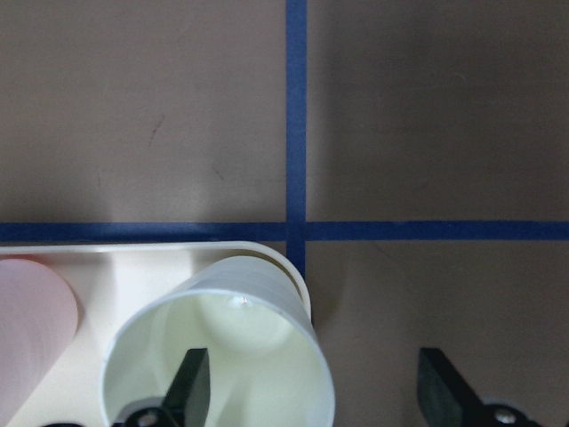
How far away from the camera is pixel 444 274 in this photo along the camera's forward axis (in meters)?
0.21

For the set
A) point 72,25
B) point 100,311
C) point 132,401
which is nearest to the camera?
point 132,401

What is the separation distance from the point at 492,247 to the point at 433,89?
85mm

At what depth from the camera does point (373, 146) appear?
203 mm

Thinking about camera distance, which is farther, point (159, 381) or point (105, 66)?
point (105, 66)

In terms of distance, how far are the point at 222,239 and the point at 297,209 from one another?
4.1cm

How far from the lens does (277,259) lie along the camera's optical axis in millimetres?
203

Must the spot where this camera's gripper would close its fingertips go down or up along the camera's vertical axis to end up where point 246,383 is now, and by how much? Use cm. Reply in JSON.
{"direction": "down", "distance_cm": 2.5}

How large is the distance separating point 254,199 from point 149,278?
0.07m

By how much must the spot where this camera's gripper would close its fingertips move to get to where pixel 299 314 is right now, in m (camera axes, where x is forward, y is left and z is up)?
(-0.003, 0.008, 0.020)

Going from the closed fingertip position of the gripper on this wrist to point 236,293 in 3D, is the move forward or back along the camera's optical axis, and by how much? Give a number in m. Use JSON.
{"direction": "back", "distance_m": 0.030}

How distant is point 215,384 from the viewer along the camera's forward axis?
0.20 meters

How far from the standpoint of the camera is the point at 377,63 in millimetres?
196

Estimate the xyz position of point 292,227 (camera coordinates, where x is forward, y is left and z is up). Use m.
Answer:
(0.210, -0.003, -0.006)

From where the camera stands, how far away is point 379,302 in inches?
8.47

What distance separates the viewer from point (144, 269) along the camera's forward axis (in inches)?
8.36

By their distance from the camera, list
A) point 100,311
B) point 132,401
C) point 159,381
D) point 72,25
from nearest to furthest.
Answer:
point 132,401 → point 159,381 → point 72,25 → point 100,311

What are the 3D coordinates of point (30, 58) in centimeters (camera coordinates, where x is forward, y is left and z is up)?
(19.8, 12.4, 7.6)

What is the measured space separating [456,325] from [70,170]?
0.700 feet

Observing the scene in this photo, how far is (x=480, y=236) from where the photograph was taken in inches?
8.23

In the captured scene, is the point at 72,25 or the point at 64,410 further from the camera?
the point at 64,410

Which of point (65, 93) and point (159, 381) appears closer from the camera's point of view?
point (159, 381)

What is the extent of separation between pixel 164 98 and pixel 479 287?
18.6 cm

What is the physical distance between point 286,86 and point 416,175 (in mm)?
77

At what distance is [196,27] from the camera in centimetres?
19.5

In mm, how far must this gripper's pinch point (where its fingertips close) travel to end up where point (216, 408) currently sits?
61

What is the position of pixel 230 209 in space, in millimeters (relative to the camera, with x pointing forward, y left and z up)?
(209, 28, 3)
